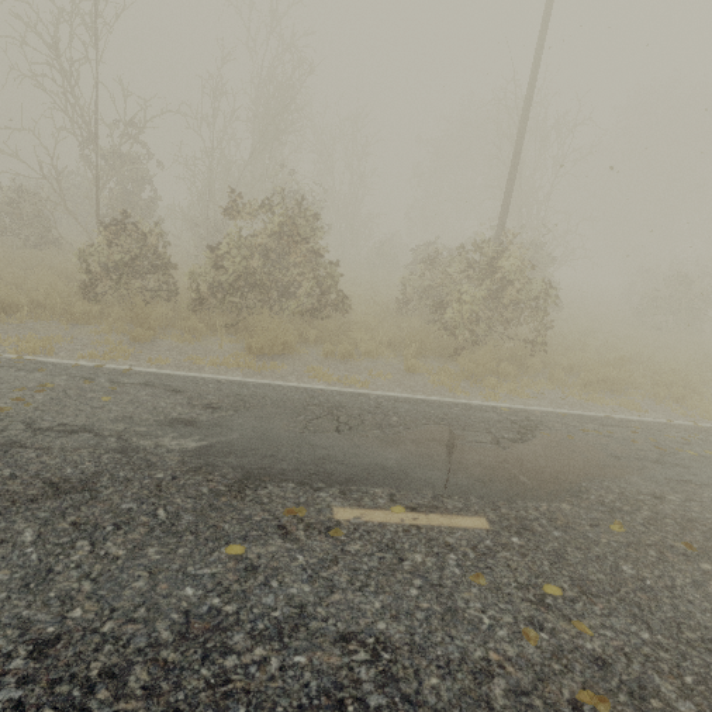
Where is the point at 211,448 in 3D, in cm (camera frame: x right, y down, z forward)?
(-161, 104, 502)

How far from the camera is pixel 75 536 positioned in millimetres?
3456

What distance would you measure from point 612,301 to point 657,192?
14075 mm

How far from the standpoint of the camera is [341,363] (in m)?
9.59

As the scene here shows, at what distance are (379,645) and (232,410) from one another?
3.87 metres

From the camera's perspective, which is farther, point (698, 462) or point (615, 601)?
point (698, 462)

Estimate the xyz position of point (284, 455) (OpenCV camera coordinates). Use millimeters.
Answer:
(-805, 1137, 5080)

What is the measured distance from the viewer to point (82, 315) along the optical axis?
392 inches

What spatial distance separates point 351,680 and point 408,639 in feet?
1.65

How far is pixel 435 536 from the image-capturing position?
403 centimetres

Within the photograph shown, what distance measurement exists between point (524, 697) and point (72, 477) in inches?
160

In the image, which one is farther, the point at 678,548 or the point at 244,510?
the point at 678,548

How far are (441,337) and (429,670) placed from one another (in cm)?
917

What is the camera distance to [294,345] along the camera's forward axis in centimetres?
973

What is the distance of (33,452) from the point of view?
4.46m

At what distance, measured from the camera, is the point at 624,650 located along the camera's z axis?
10.3 feet

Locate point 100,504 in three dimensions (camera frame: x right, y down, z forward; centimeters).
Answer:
(-220, 129, 385)

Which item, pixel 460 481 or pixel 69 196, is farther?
pixel 69 196

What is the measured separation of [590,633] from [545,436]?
3.76 metres

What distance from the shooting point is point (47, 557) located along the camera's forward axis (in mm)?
3228

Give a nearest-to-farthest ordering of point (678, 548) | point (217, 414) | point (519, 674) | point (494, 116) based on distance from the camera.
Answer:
1. point (519, 674)
2. point (678, 548)
3. point (217, 414)
4. point (494, 116)

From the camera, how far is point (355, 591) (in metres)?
3.31

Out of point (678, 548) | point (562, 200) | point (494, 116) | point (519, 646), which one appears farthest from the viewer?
point (562, 200)
